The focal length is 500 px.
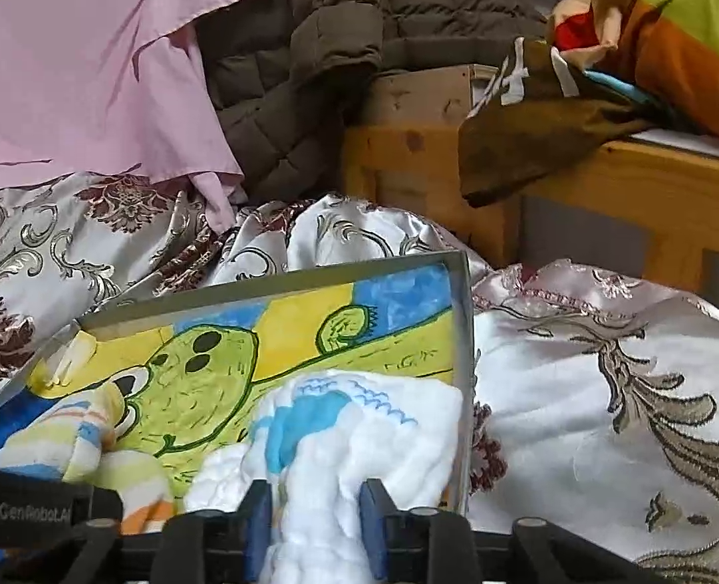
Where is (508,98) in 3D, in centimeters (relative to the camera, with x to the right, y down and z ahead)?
(12.1, -15.9, 36.6)

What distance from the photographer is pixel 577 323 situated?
251 mm

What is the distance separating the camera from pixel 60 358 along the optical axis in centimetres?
37.4

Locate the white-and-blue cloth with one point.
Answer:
[356, 437]

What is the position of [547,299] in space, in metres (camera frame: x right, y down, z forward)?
(0.118, 0.002, 0.295)

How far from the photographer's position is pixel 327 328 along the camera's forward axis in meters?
0.32

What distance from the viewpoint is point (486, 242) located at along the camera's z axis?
447mm

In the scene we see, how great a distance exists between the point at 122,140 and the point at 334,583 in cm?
92.5

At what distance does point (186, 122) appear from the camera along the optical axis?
658 millimetres

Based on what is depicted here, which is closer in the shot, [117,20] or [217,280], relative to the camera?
[217,280]

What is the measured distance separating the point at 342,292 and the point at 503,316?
0.371ft

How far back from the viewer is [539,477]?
186 mm

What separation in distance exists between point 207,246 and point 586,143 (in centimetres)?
47.3

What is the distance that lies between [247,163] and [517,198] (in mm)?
417

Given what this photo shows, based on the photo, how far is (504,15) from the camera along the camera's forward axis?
663 mm

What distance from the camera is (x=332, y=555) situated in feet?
0.36

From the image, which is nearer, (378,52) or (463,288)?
(463,288)

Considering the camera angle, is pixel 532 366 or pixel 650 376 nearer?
pixel 650 376
